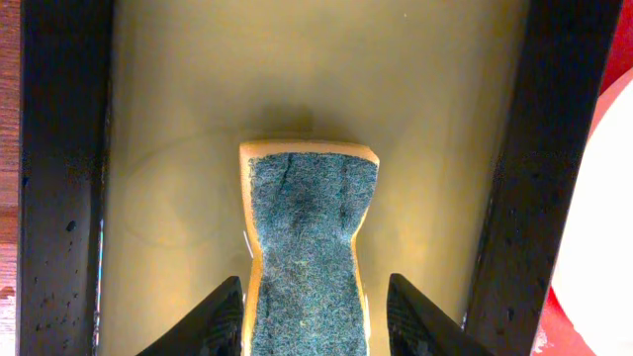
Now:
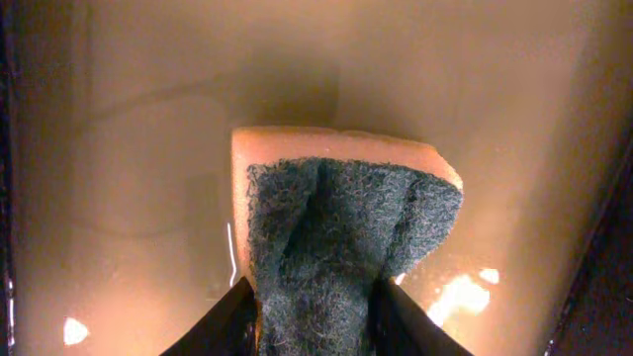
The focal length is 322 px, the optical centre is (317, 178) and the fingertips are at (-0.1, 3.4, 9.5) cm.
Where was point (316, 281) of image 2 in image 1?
[293, 227]
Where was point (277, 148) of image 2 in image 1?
[266, 149]
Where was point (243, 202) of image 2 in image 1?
[247, 181]
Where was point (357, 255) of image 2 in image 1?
[315, 208]
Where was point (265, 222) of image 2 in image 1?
[260, 190]
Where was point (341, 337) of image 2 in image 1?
[309, 264]
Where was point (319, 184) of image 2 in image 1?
[289, 166]
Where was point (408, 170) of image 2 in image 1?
[340, 154]
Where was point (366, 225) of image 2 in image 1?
[319, 189]
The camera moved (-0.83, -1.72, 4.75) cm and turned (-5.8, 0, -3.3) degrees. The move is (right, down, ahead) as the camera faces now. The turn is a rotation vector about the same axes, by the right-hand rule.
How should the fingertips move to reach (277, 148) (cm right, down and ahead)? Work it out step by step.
Same point in image 1: (266, 149)
Lens distortion: small
Corrected for the turn = (266, 149) rotated by (5.8, 0, 3.3) degrees = (268, 113)
Parallax in y = 113 - 148 = -35 px
Pixels from centre = 113 - 178 = -65 px
Depth = (focal length * move down - pixels from centre * move ahead) / parallax = (322 * (-1.72) - (-65) * 4.75) / (-35) = (-553.84 - (-308.75)) / (-35) = -245.09 / (-35) = 7.0 cm
Right of the camera = (x - centre x) * depth / focal length = (277 - 317) * 7.0 / 322 = -0.9 cm
Down from the camera = (y - centre y) * depth / focal length = (148 - 178) * 7.0 / 322 = -0.7 cm
From the fingertips = (right, down, depth) - fingertips = (-0.9, -0.7, 7.0) - (-0.1, 3.4, 9.5) = (-0.8, -4.1, -2.5) cm
Would closing now pinch that exact spot? no
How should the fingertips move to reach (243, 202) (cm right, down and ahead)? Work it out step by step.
Same point in image 1: (247, 181)
Lens distortion: small
Corrected for the turn = (247, 181) rotated by (5.8, 0, 3.3) degrees = (248, 144)
Parallax in y = 144 - 202 = -58 px
Pixels from centre = 144 - 178 = -34 px
Depth = (focal length * move down - pixels from centre * move ahead) / parallax = (322 * (-1.72) - (-34) * 4.75) / (-58) = (-553.84 - (-161.5)) / (-58) = -392.34 / (-58) = 6.8 cm
Right of the camera = (x - centre x) * depth / focal length = (243 - 317) * 6.8 / 322 = -1.6 cm
Down from the camera = (y - centre y) * depth / focal length = (202 - 178) * 6.8 / 322 = 0.5 cm
From the fingertips = (right, down, depth) - fingertips = (-1.6, 0.5, 6.8) - (-0.1, 3.4, 9.5) = (-1.5, -2.9, -2.7) cm
Would closing now pinch that exact spot? no
